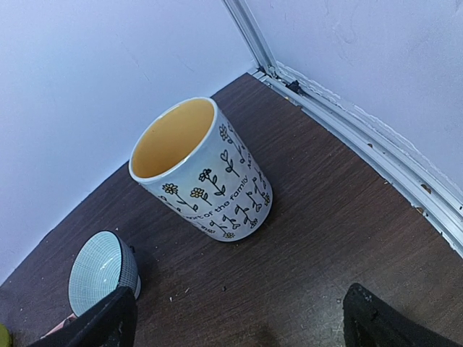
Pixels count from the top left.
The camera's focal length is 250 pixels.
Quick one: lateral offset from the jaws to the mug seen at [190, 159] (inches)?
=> Looks like 1.2in to the left.
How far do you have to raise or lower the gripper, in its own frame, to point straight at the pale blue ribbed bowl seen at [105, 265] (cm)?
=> It's 13.1cm down in the gripper's frame.
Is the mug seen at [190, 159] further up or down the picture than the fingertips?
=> The mug seen at [190, 159] is further up in the picture.
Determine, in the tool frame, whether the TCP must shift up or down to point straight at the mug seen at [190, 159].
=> Move the gripper up.
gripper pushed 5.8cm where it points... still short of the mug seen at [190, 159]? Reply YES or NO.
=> YES
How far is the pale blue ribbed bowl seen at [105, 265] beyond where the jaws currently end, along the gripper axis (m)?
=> Roughly 0.135m ahead of the tips.
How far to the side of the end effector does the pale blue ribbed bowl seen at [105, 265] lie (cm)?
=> 16.9cm to the left, roughly.
